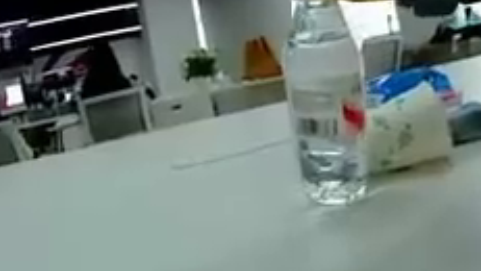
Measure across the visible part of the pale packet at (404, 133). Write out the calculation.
Real span ≈ 6.5 cm
Endpoints: (396, 99), (413, 165)
Span in the image = √((413 - 396)² + (165 - 99)²) = 68 px
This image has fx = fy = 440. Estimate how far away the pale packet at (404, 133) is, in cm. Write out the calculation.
Depth = focal length × real span / span in the image = 440 × 6.5 / 68 = 42.1 cm
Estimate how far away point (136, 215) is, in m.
0.414
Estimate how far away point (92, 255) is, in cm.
32.1
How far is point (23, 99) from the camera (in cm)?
267.1
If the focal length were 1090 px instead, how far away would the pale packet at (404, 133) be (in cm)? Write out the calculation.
Depth = focal length × real span / span in the image = 1090 × 6.5 / 68 = 104.2 cm
